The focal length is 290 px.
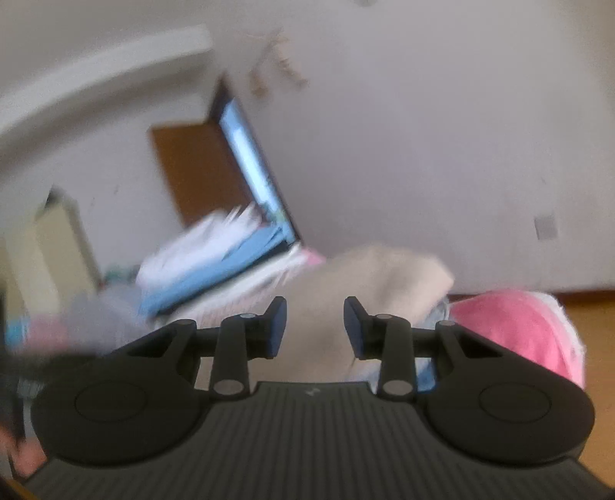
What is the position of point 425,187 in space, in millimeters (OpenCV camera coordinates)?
(437, -196, 1064)

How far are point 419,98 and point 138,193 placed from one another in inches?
96.42

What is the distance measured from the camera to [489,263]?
37.85 inches

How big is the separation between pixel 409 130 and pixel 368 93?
9.44 inches

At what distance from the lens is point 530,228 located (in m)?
0.771

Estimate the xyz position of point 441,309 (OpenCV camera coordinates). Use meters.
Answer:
(0.092, 0.052, 0.189)

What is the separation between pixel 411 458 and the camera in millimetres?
35

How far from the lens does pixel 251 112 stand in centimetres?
189.3

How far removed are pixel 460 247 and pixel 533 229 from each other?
33.2cm

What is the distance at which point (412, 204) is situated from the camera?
115.8 centimetres

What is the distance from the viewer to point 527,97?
1.954ft

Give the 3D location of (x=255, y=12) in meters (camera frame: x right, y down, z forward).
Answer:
(-0.358, -1.345, 1.315)

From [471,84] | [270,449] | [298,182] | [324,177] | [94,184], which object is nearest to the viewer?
[270,449]

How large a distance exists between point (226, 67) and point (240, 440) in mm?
2376

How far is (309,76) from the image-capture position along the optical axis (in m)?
1.277

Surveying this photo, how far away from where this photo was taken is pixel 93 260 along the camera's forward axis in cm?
196.6

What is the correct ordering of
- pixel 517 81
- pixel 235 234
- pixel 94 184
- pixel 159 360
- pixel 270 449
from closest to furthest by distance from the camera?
1. pixel 270 449
2. pixel 159 360
3. pixel 235 234
4. pixel 517 81
5. pixel 94 184

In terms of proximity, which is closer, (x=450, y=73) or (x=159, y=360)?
(x=159, y=360)

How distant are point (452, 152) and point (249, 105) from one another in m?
1.499

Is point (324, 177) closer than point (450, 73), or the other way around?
point (450, 73)

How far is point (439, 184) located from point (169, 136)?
91.52 inches

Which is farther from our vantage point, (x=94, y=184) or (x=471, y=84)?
(x=94, y=184)

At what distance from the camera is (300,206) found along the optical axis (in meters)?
1.921
